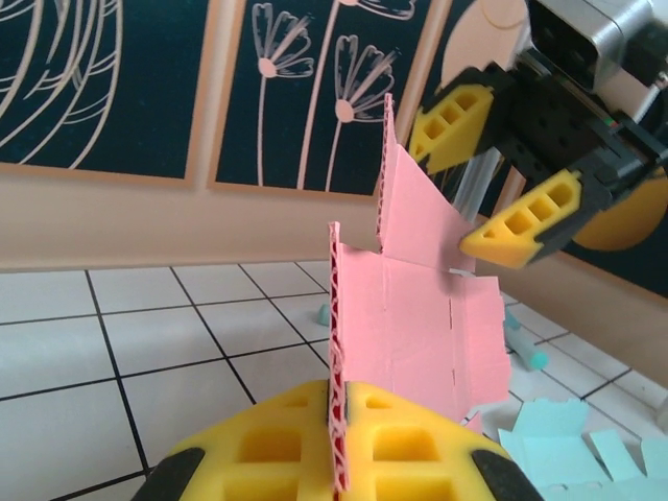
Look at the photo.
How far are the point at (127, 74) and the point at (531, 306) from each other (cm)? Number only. 79.1
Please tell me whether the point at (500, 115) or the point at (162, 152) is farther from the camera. point at (162, 152)
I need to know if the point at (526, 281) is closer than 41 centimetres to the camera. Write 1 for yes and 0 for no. 0
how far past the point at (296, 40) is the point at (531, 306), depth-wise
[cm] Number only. 26.2
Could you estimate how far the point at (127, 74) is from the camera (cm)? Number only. 46.7
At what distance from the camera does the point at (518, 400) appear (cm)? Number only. 48.2
